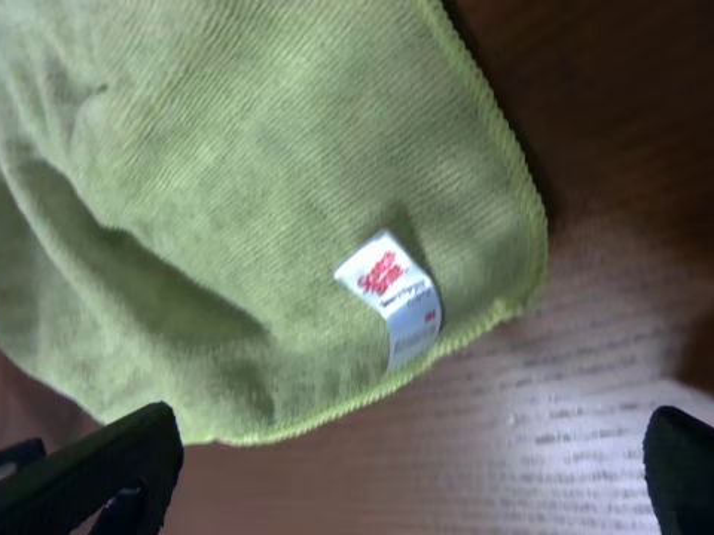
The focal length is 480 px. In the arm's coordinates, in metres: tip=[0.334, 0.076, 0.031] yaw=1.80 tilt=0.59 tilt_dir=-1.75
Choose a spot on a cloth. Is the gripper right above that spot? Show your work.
Cloth: at (194, 141)
Where the gripper would land: (483, 373)
Gap right in the picture ≈ -0.107 m
Gap up in the picture ≈ 0.061 m
Picture right, in the arm's axes = (cos(yaw), sin(yaw)) = (cos(1.80), sin(1.80)) = (-0.227, 0.974)
Picture up, in the arm's axes = (-sin(yaw), cos(yaw)) = (-0.974, -0.227)
Move = gap right × picture right + gap up × picture up = -0.107 × (-0.227, 0.974) + 0.061 × (-0.974, -0.227) = (-0.035, -0.118) m
New position = tip + move = (0.334, 0.076) + (-0.035, -0.118) = (0.299, -0.042) m
Distance to move = √((-0.035)² + (-0.118)²) = 0.123 m
Lined up (within 0.02 m)? 0.123 ≥ 0.02, so no
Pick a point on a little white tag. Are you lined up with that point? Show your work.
Little white tag: at (378, 274)
Where the gripper would land: (483, 373)
Gap right in the picture ≈ -0.028 m
Gap up in the picture ≈ 0.024 m
Picture right, in the arm's axes = (cos(yaw), sin(yaw)) = (cos(1.80), sin(1.80)) = (-0.227, 0.974)
Picture up, in the arm's axes = (-sin(yaw), cos(yaw)) = (-0.974, -0.227)
Move = gap right × picture right + gap up × picture up = -0.028 × (-0.227, 0.974) + 0.024 × (-0.974, -0.227) = (-0.017, -0.033) m
New position = tip + move = (0.334, 0.076) + (-0.017, -0.033) = (0.317, 0.043) m
Distance to move = √((-0.017)² + (-0.033)²) = 0.037 m
Lined up (within 0.02 m)? 0.037 ≥ 0.02, so no
